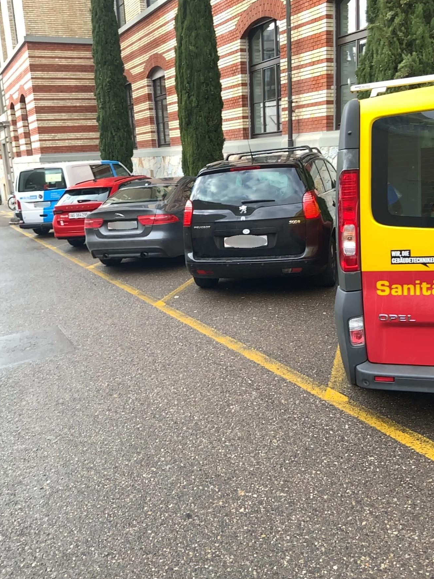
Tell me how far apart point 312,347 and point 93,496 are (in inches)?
90.8

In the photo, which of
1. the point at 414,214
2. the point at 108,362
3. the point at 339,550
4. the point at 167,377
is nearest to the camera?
the point at 339,550

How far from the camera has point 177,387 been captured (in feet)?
12.7

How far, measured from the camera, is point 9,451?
314 cm

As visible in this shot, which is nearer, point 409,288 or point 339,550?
point 339,550

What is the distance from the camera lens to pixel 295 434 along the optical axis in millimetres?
3067

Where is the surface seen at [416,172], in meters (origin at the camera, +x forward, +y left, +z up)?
(2.71, -1.03, 0.60)

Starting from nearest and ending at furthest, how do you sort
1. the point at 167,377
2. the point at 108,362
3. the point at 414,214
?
1. the point at 414,214
2. the point at 167,377
3. the point at 108,362

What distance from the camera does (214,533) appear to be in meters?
2.33

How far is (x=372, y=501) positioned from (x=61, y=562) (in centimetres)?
140

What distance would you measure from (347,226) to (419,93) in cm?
79

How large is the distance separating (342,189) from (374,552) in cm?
179

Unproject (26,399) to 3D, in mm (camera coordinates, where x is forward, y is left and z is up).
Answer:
(3811, 1381, -798)

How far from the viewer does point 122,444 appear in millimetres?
3133

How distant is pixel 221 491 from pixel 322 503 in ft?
1.62

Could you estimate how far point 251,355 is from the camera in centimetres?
433

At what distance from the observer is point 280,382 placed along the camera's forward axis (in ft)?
12.4

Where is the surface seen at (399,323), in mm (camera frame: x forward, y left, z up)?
(2917, -1009, -186)

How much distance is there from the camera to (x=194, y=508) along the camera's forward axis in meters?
2.50

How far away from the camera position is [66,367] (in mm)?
4317

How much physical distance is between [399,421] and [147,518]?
1.55 m

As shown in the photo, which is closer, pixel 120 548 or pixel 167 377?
pixel 120 548

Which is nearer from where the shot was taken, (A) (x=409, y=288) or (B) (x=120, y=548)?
(B) (x=120, y=548)
